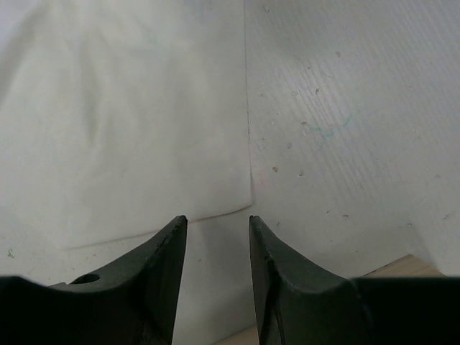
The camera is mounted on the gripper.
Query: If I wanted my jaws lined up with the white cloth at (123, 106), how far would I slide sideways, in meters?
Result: left: 0.061 m
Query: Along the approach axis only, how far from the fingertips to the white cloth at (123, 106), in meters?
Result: 0.069 m
